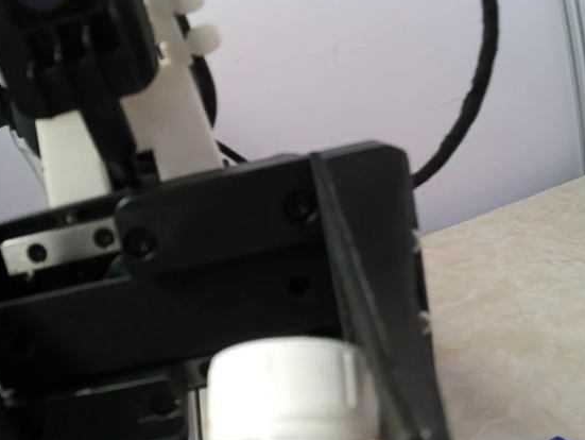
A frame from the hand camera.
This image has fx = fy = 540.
Query: How much distance separates the camera from point x=439, y=207?
Result: about 86.4 centimetres
Query: If I'm looking through this camera, how far away is point x=202, y=122?
Result: about 14.9 centimetres
Query: How far do you reckon point x=202, y=122 is from point x=355, y=111?
Result: about 66.4 centimetres
Query: Which is the more faraway one, point x=418, y=29 or point x=138, y=252?
Result: point x=418, y=29
Query: Distance from camera: which is greater, point x=319, y=240 or point x=355, y=111?
Result: point x=355, y=111
Query: depth of point x=569, y=10
Result: about 80.1 centimetres
